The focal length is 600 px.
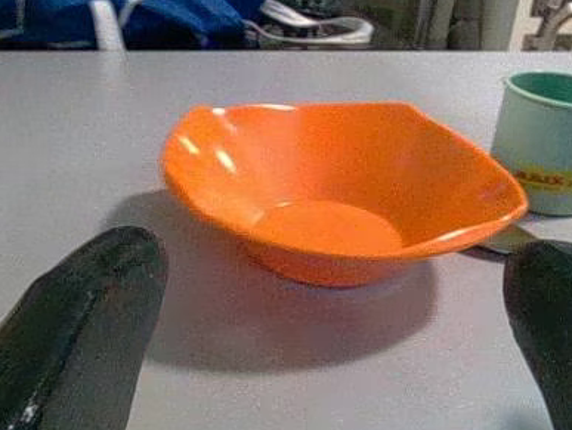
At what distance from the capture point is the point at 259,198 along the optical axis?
1.224ft

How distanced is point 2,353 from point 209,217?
200 mm

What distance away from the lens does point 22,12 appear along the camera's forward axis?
706 mm

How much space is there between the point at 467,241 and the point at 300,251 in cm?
7.2

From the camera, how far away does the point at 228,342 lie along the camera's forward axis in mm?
270

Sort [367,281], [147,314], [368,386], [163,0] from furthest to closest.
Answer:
[163,0], [367,281], [368,386], [147,314]

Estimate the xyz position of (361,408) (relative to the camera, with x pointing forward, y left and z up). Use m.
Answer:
(0.239, -0.030, -0.077)

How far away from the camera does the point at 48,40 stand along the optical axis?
71.6 centimetres

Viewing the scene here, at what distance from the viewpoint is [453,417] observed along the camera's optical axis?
237 millimetres

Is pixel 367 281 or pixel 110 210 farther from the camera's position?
pixel 110 210

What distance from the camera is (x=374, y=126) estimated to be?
39.3 cm

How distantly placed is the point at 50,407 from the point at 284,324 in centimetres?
22.6

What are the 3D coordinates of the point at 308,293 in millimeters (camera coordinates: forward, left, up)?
(307, -11, -40)

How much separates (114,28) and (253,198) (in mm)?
433

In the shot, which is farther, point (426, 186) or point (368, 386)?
point (426, 186)

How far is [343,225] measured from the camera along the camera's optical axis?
1.202 ft

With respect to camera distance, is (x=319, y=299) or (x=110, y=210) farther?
(x=110, y=210)

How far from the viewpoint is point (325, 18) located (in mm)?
930

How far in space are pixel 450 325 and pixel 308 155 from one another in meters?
0.152

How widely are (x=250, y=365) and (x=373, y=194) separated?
0.163m

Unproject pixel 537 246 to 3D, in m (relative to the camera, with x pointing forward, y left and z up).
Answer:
(0.095, -0.040, -0.005)

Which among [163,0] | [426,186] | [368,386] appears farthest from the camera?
[163,0]

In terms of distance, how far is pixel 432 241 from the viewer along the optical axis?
0.252m
